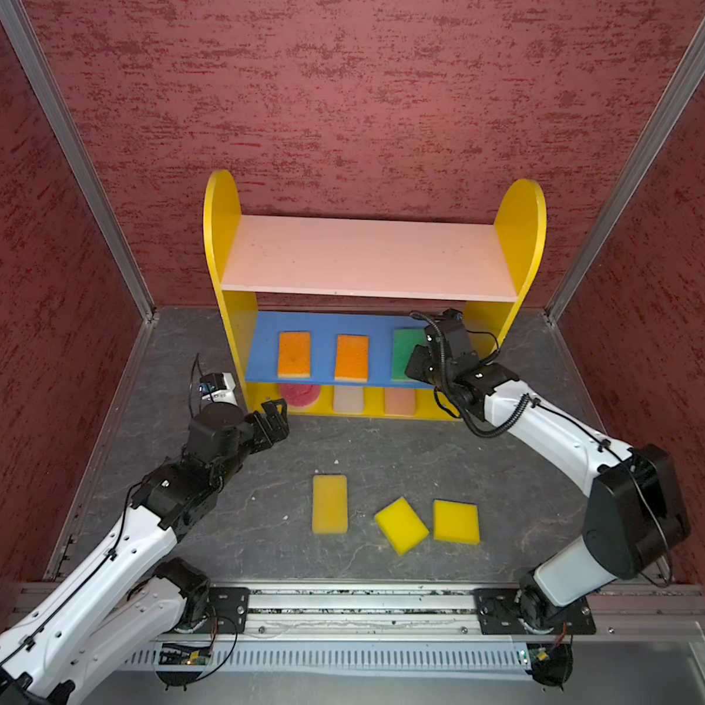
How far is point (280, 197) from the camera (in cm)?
99.2
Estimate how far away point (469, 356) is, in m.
0.679
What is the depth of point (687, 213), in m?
0.817
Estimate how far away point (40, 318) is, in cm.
81.7
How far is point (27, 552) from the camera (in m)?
0.784
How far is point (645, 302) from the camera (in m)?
0.923
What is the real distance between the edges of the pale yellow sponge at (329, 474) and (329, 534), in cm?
11.7
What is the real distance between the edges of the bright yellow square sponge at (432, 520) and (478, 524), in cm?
9.2
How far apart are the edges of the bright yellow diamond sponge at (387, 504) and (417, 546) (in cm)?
9.3
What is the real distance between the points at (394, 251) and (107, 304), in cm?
73.9
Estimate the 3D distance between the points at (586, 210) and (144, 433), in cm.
118.1
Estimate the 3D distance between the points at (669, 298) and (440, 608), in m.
0.752
